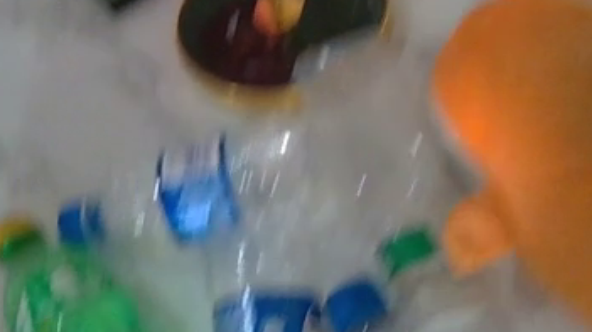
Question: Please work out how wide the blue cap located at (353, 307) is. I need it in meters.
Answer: 0.03 meters.

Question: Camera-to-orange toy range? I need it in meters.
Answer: 0.31 meters.

